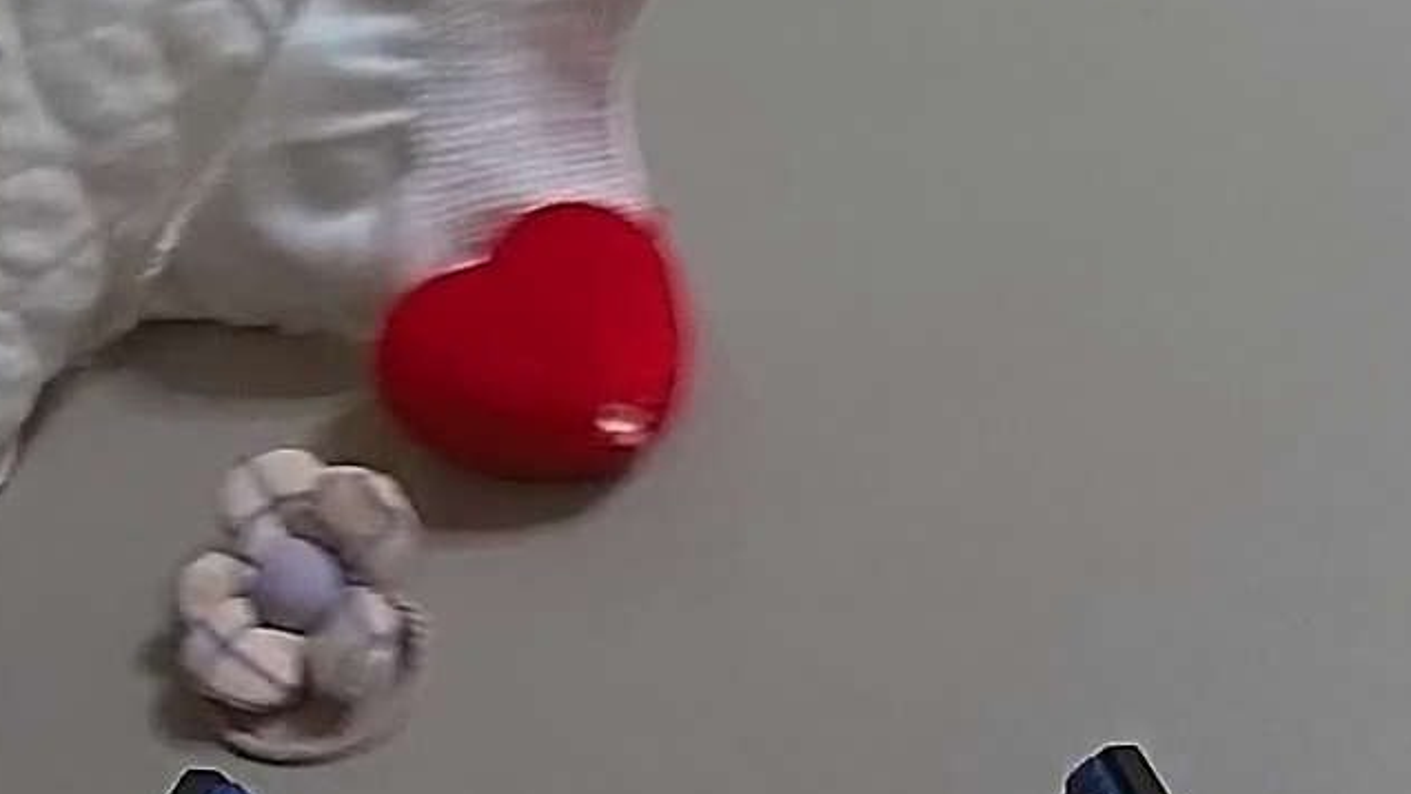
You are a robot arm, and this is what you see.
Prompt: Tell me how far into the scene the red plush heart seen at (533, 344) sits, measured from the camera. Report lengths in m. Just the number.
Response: 0.192

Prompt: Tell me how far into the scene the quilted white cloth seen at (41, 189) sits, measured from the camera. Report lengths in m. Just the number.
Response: 0.200

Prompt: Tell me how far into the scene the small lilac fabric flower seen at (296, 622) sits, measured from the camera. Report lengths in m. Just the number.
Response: 0.182

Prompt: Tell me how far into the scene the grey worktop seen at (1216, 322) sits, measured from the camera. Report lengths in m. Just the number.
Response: 0.191

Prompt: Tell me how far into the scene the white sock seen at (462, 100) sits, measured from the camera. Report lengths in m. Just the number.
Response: 0.202

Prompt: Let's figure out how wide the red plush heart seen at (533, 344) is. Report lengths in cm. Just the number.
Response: 4.7

